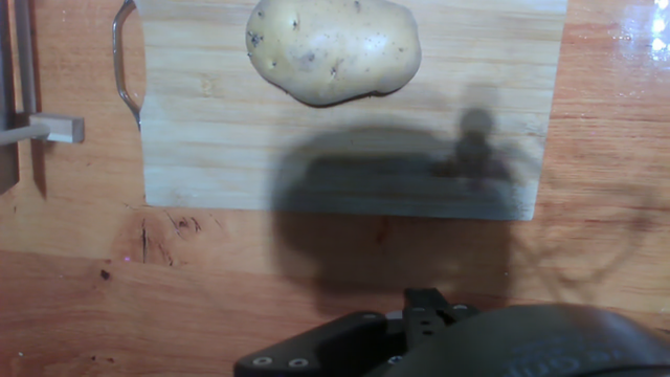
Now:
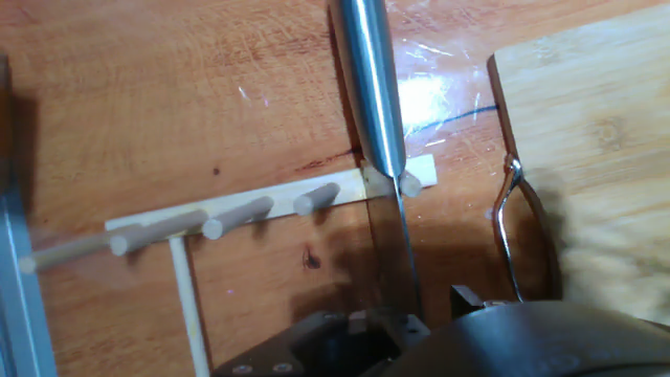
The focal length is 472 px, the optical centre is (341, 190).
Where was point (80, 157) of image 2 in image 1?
out of view
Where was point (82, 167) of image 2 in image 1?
out of view
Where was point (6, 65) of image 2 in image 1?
out of view
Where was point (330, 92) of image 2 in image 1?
out of view
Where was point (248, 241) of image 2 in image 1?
out of view
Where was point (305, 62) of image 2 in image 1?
out of view
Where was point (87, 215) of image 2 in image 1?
out of view
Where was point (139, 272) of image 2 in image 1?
out of view
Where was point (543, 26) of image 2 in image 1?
out of view
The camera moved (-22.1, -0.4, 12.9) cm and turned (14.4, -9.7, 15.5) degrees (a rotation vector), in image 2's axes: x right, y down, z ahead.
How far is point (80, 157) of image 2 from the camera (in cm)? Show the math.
In image 1: out of view, so can't triangulate
Estimated depth: about 32.0 cm
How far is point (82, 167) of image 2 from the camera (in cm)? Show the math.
In image 1: out of view, so can't triangulate
Estimated depth: about 32.0 cm
